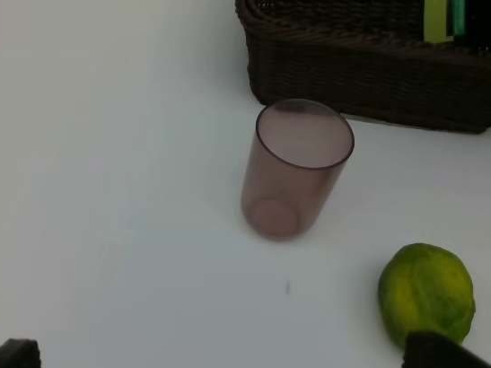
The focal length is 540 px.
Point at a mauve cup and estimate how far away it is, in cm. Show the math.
Pixel: (302, 145)
Endpoints: (283, 237), (311, 101)
Apparent size = sqrt((311 - 283)^2 + (237 - 101)^2) = 139 px
Actual size: about 10.5 cm
Distance = focal length * actual size / apparent size = 540 * 10.5 / 139 = 40.8 cm
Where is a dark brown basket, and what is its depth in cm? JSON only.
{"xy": [354, 56], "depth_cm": 45.7}
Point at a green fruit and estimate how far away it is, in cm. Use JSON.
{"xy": [425, 284], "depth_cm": 36.2}
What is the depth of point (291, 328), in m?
0.391
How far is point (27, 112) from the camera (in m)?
0.487
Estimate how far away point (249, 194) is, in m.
0.410
